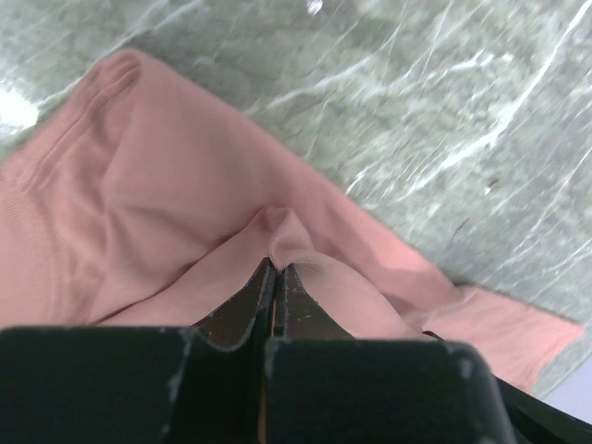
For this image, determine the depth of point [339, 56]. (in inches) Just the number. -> 6.1
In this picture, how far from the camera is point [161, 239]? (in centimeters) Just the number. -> 16.1
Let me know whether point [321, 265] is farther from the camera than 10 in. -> no
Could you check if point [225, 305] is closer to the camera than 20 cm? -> yes
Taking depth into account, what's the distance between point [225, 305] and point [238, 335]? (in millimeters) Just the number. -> 23
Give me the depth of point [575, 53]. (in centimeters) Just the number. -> 21.1
